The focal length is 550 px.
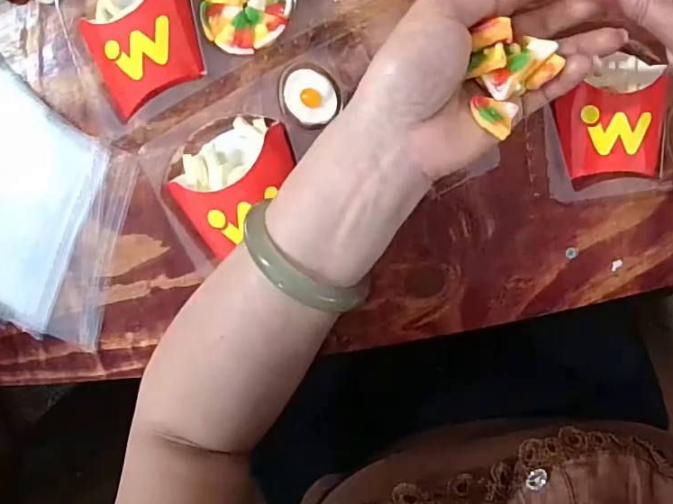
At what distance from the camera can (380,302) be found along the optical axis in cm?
35.4

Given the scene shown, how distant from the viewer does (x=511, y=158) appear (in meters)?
0.328

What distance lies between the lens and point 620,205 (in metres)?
0.333

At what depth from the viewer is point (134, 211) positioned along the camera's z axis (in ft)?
1.157

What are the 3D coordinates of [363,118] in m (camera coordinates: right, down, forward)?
(0.011, -0.058, 0.236)

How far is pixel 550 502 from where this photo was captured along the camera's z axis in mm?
209

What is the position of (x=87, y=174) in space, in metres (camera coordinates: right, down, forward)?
(-0.172, -0.046, 0.347)

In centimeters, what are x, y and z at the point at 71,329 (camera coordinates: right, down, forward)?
(-20.0, 5.9, 37.4)

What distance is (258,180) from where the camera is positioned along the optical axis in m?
0.311

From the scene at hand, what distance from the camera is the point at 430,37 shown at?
0.720 ft

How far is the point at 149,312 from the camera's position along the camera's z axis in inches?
14.52

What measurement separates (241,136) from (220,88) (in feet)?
0.110

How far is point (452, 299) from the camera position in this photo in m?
0.351
